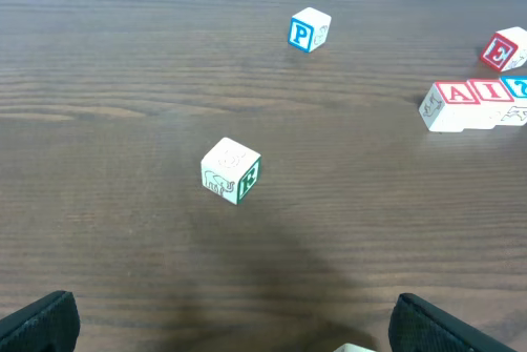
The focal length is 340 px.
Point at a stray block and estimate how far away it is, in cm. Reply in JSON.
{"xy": [509, 48], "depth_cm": 33.4}
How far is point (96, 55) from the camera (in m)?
0.349
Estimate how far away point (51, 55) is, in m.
0.347
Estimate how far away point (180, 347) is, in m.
0.187
